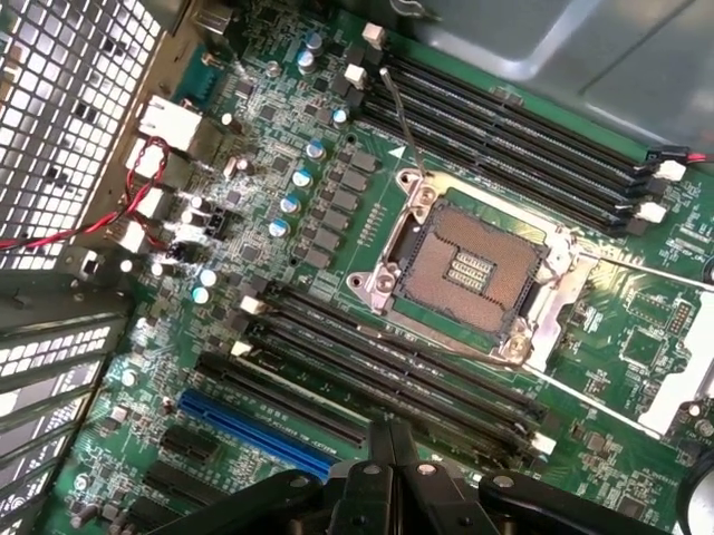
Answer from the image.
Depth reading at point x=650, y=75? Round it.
About 17cm from the camera.
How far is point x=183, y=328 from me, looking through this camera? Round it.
22cm, roughly.
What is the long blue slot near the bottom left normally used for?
It is used to plug an expansion card, such as a graphics card, into the board.
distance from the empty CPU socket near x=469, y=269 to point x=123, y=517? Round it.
Around 21cm, point to point.
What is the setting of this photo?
Inside an open computer case
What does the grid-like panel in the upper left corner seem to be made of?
Metal
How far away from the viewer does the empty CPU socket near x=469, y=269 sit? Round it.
I'd estimate 21cm.
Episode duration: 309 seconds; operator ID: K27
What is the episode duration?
309 seconds
